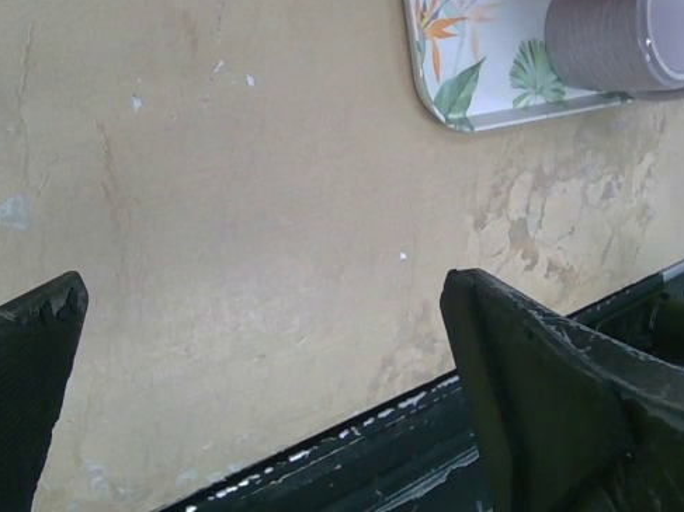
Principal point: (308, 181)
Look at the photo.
how far away is the mug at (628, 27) from the gripper's fingertips in x, y and z? use centimetres and camera axes x right, y down, z forward, measuring from the fingertips. -> (23.8, -13.6, 28.3)
